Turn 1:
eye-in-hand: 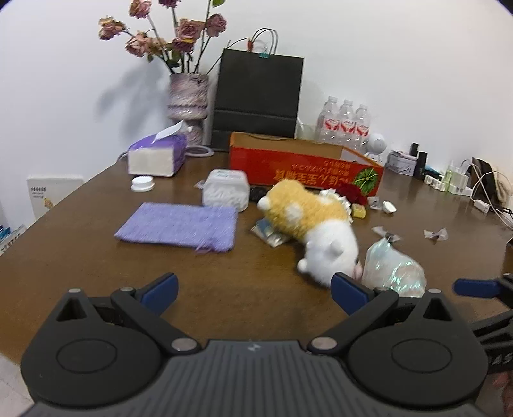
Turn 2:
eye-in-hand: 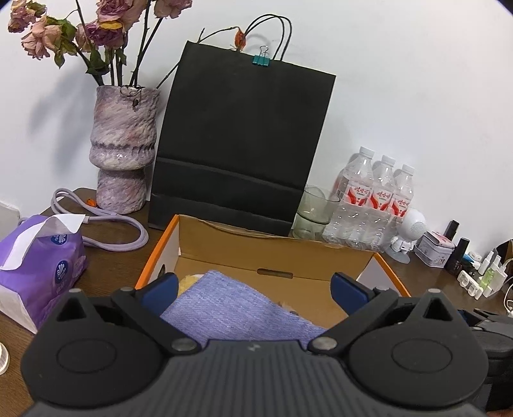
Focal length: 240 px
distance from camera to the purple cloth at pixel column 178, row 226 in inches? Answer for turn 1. about 11.4 inches
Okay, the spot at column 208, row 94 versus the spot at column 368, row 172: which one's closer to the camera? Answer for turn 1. the spot at column 368, row 172
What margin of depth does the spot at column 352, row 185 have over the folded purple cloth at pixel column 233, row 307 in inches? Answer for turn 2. about 10.3 inches
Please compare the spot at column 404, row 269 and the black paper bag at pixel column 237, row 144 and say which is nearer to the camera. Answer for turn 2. the black paper bag at pixel column 237, row 144
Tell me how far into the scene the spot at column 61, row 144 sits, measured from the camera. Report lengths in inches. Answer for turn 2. about 17.7 inches
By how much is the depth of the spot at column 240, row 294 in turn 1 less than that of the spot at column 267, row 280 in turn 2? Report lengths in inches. 6.0 inches
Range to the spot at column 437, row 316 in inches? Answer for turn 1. about 2.7 inches
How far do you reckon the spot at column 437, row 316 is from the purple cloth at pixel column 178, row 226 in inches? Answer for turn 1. about 10.9 inches
